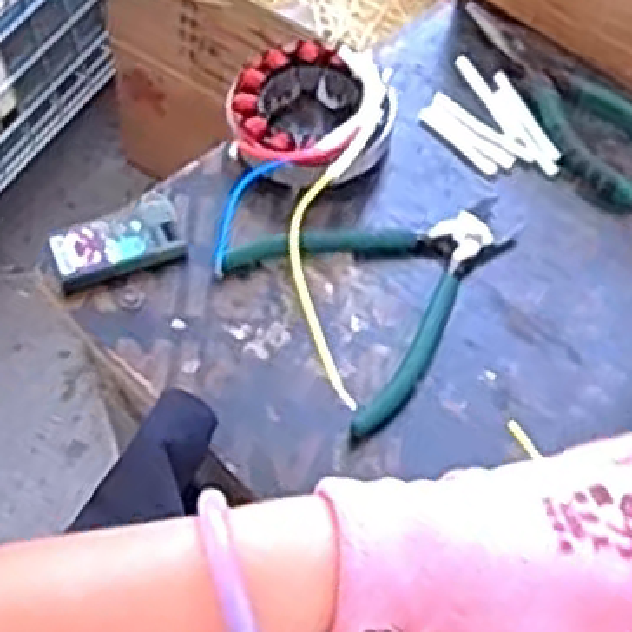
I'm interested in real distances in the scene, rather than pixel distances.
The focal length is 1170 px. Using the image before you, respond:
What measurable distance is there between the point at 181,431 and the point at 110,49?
837mm

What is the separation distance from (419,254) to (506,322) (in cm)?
5.7

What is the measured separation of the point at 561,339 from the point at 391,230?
10.1 centimetres

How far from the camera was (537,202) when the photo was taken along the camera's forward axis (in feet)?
2.059

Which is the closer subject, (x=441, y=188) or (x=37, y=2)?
(x=441, y=188)

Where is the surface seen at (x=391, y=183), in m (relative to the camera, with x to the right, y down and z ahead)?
(0.040, -0.072, 0.640)

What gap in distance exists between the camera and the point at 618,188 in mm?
627

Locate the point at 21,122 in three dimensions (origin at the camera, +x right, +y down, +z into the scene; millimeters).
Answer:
(-307, -202, 1209)

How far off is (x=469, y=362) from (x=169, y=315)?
0.492 feet

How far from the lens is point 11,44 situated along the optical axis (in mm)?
1150

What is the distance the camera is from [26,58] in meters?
1.177

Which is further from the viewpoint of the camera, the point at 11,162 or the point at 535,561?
the point at 11,162

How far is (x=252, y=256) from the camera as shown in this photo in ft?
1.990

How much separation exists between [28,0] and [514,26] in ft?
2.043

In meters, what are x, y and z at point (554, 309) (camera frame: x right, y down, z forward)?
(0.118, -0.003, 0.592)

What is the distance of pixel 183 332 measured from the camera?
0.582 meters

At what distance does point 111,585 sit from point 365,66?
0.351 meters

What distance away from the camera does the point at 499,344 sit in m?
0.579

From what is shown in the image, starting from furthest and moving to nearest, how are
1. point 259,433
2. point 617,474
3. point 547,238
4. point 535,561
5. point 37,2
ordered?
point 37,2 > point 547,238 > point 259,433 > point 617,474 > point 535,561

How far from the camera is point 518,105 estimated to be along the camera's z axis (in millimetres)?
658

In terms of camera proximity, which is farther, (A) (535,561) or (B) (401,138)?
(B) (401,138)

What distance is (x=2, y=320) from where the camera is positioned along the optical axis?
1.281m

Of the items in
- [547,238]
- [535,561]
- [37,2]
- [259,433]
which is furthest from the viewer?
[37,2]
